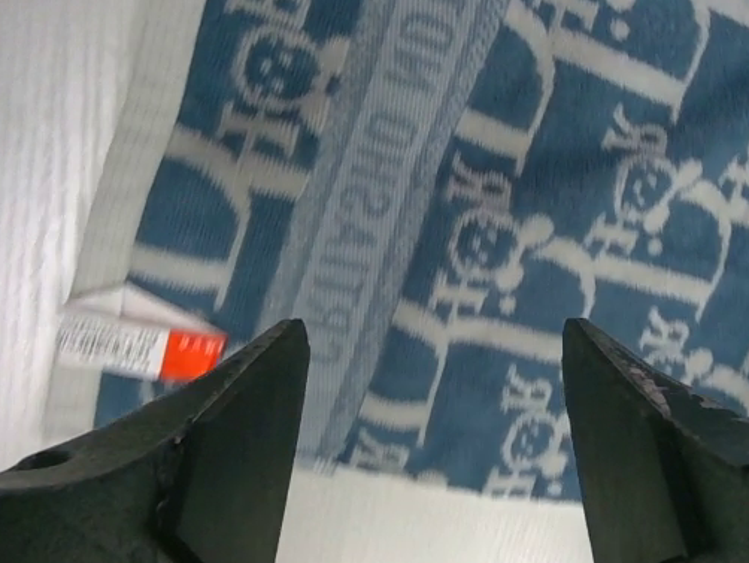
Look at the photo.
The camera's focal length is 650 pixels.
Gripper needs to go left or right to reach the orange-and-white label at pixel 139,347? It's left for the orange-and-white label at pixel 139,347.
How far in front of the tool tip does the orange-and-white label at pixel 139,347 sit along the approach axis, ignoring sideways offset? 31 mm ahead.
